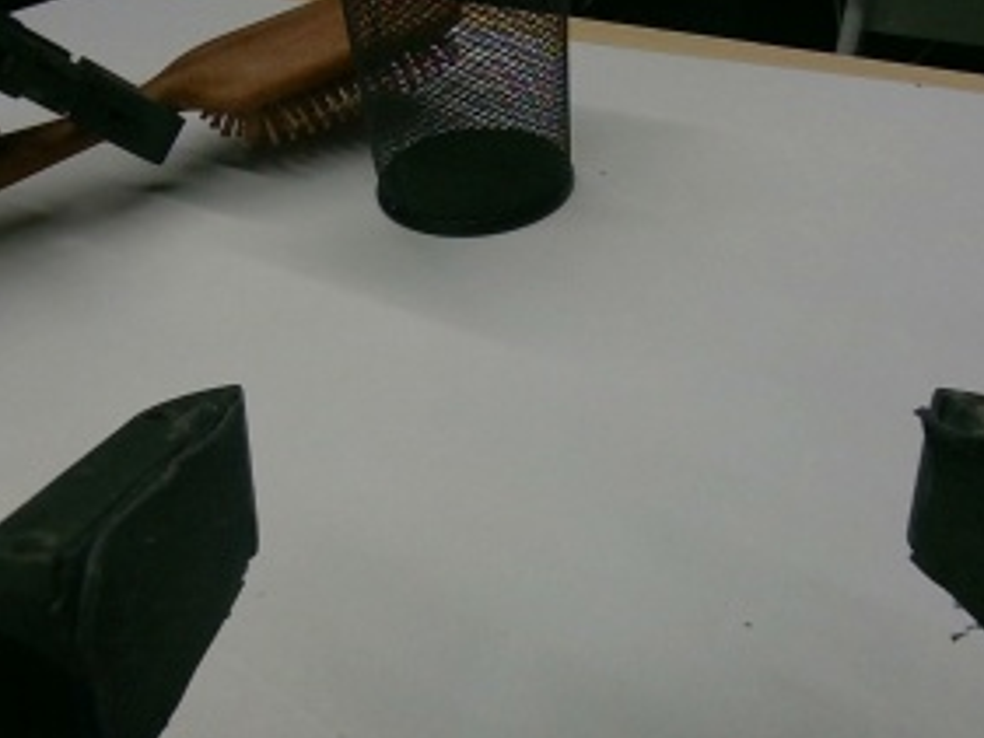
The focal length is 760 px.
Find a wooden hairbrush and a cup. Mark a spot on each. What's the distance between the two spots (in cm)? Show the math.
Wooden hairbrush: at (264, 82), depth ≈ 31.4 cm
Cup: at (456, 15), depth ≈ 23.9 cm
Gap in the image plane ≈ 8.6 cm
Depth gap = 31.4 − 23.9 = 7.5 cm
Distance = √(gap in the image plane² + depth gap²) = √(8.6² + 7.5²) = 11.4 cm
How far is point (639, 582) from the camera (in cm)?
17.7
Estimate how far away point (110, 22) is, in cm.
52.4
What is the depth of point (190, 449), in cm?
7.7
